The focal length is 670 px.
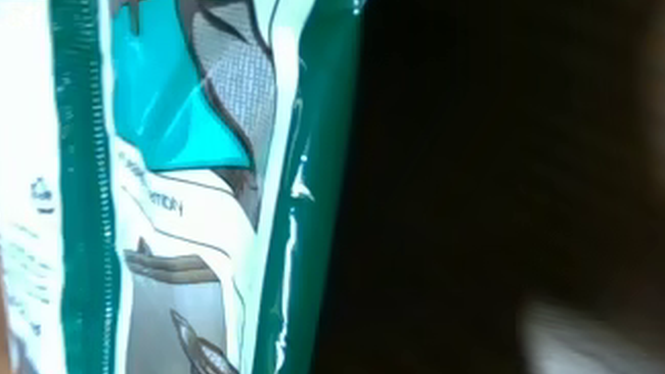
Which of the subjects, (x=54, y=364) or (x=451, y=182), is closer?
(x=451, y=182)

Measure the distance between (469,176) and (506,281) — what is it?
0.057ft

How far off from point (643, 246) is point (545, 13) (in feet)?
0.115

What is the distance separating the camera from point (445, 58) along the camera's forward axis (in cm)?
10.6

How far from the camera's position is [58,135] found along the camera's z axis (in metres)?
0.129

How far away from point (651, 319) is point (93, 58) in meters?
0.102

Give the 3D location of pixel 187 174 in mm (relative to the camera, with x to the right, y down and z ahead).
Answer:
(-21, -2, 95)

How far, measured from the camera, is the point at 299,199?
7.7 cm

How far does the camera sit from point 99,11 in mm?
115

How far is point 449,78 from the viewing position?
0.107m

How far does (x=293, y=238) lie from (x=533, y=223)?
44mm

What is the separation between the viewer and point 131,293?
11.3 centimetres

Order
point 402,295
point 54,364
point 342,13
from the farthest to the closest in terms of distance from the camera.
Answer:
point 54,364 > point 402,295 > point 342,13

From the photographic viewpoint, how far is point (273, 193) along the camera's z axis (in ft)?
0.261

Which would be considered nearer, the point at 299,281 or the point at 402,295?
the point at 299,281

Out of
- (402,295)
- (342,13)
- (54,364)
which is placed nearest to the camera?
(342,13)

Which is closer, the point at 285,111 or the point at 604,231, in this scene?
the point at 285,111

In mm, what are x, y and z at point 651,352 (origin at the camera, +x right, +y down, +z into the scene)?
(44, 23, 99)

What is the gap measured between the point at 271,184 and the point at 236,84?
0.015 metres

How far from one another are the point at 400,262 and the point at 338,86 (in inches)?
1.89

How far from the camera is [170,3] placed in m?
0.092

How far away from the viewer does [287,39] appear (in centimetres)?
7.8

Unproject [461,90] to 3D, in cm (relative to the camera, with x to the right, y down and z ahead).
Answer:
(1.9, -1.5, 10.6)
